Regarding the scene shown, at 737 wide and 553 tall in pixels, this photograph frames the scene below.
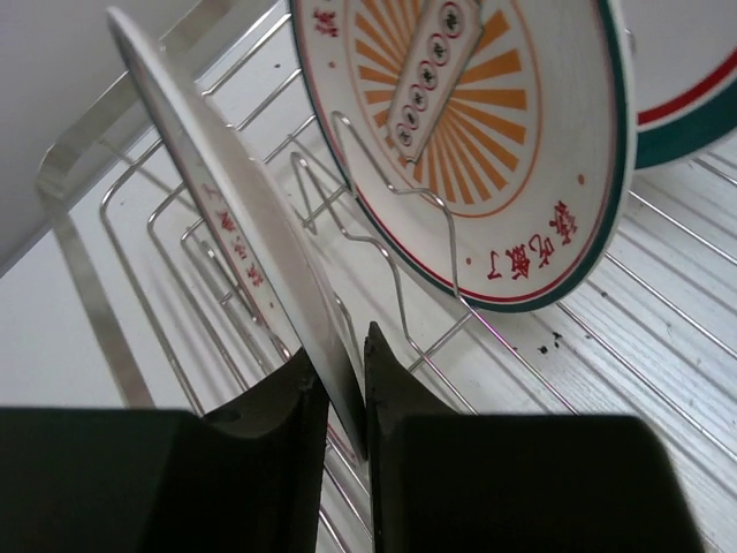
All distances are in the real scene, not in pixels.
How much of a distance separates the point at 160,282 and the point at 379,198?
0.592ft

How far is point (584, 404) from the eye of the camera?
8.08 inches

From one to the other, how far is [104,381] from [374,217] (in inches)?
8.78

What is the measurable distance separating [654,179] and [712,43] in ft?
0.28

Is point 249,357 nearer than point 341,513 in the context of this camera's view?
No

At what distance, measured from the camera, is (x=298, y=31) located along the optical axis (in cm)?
22.3

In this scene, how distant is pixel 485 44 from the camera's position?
0.14 meters

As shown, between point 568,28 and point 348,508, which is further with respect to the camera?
point 348,508

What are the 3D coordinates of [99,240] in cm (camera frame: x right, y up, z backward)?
(-21.9, 3.5, -36.4)

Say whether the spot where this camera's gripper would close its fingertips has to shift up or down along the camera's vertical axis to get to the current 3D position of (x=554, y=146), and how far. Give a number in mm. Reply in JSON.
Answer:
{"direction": "up", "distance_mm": 58}

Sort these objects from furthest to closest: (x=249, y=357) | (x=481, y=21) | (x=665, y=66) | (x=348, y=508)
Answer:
(x=249, y=357) > (x=348, y=508) > (x=665, y=66) > (x=481, y=21)

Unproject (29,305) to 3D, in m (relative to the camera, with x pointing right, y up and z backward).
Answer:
(-0.281, -0.018, -0.368)

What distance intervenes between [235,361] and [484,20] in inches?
8.86

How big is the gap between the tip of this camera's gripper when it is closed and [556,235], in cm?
7.7

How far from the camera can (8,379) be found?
34.6 cm

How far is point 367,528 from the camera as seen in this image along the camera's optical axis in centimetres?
21.8

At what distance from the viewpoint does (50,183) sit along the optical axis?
8.97 inches

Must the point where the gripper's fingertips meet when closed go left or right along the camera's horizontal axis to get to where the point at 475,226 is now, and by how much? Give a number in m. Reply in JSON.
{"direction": "right", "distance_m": 0.052}

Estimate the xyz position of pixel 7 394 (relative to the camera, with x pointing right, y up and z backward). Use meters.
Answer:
(-0.277, -0.085, -0.341)

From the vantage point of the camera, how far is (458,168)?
18.4 centimetres

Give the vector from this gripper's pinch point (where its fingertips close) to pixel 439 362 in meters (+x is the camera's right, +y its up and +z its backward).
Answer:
(0.043, -0.024, -0.085)

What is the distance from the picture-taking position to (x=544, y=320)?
0.22 meters

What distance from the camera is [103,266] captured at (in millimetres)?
351

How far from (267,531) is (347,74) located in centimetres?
21.0

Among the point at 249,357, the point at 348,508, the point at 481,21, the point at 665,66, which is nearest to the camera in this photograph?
the point at 481,21

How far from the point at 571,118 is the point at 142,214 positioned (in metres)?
0.33

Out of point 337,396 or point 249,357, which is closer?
point 337,396
